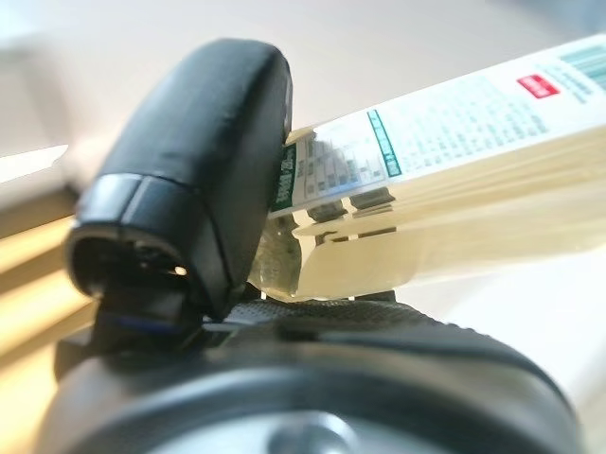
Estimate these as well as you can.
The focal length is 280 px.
Query: I'd like the distance from the camera to the spot at (466, 20). Give it in cm.
Result: It's roughly 19.3 centimetres from the lens.
